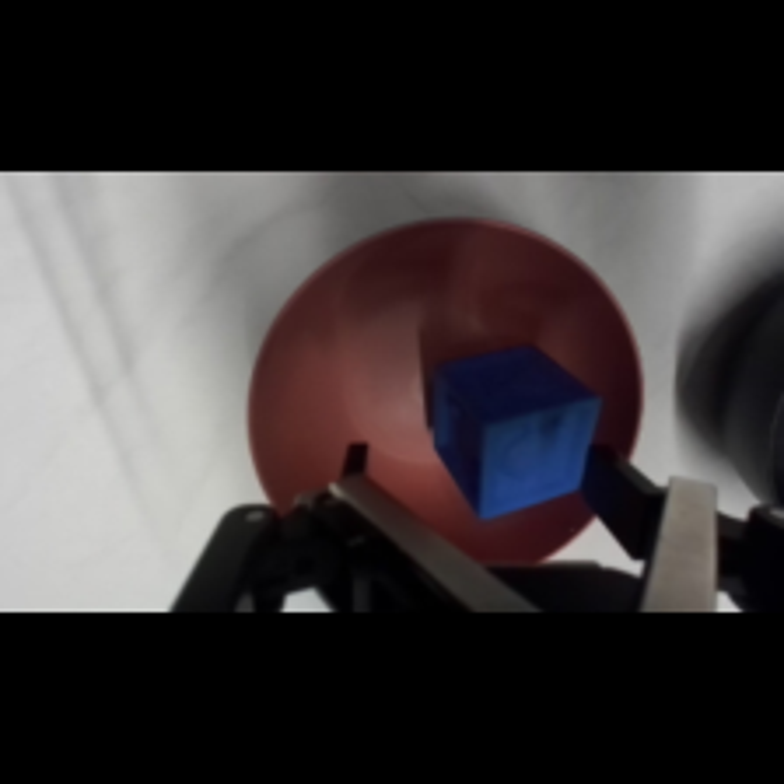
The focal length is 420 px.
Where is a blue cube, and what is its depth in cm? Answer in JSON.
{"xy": [516, 432], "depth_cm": 17.5}
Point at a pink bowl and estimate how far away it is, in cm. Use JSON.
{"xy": [334, 376], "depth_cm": 22.4}
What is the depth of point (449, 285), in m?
0.217
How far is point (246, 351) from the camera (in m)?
0.229
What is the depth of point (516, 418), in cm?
17.3
